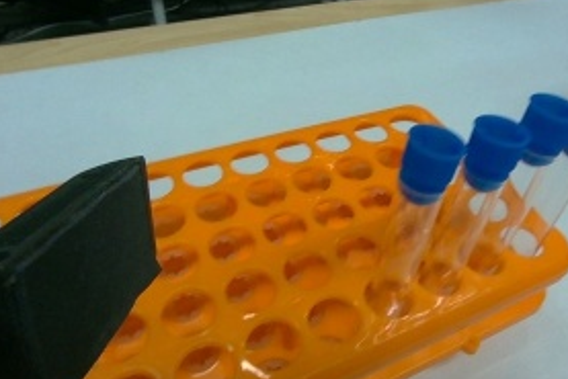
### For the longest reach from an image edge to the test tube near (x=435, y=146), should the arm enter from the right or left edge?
left

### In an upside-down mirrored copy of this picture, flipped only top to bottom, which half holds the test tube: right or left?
right

